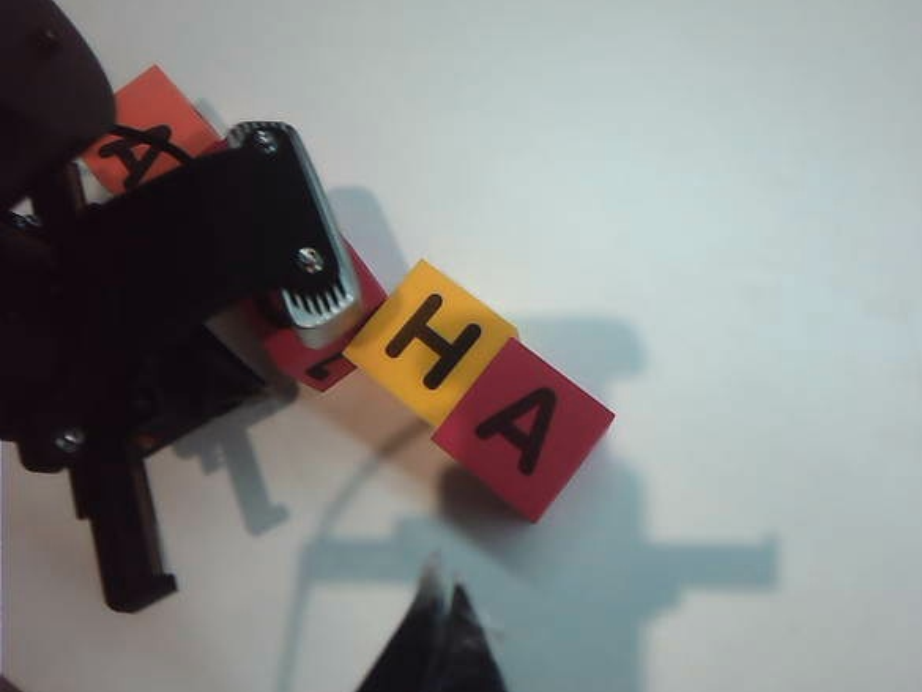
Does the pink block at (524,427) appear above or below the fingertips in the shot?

Above

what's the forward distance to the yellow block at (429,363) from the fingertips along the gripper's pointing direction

Approx. 16.6 cm

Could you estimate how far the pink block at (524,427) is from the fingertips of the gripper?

Approx. 17.5 cm

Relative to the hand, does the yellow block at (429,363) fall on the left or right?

Left

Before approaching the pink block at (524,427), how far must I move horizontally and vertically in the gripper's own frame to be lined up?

Right 1.0 cm, then down 9.3 cm

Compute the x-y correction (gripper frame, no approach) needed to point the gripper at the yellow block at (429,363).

Left 2.7 cm, then down 7.7 cm

